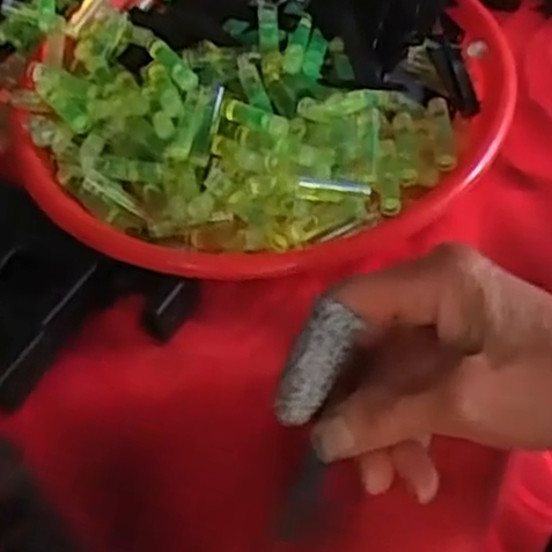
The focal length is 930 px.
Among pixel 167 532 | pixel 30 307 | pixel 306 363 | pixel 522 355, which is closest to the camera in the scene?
pixel 522 355

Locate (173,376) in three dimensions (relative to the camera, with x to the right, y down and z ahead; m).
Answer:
(-0.044, 0.043, 0.405)

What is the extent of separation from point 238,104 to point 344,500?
0.640 ft

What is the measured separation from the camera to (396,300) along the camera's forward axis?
1.071 ft

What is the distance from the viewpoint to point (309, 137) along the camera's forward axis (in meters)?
0.44

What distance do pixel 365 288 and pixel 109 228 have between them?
0.15 meters

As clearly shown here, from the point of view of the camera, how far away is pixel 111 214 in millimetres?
442

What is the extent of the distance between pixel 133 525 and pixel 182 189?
150 millimetres

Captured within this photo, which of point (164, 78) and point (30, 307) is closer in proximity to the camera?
point (30, 307)

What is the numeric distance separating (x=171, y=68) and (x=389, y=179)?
12.2 centimetres

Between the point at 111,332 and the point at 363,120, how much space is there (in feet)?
0.52

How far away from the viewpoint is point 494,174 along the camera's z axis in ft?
1.50

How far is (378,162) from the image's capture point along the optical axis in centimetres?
44.8

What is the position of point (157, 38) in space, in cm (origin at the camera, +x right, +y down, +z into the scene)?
(-6.2, -12.4, 47.6)

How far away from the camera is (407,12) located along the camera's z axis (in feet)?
1.51

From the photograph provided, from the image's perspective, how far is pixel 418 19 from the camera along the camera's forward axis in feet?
1.52

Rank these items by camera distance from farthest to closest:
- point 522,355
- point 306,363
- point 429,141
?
1. point 429,141
2. point 306,363
3. point 522,355

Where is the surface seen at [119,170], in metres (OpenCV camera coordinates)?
(-0.075, -0.051, 0.445)

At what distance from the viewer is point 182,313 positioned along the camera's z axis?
418 millimetres

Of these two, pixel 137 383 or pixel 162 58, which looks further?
pixel 162 58

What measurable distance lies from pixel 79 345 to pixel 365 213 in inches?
5.58

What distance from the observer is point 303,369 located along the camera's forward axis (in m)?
0.33
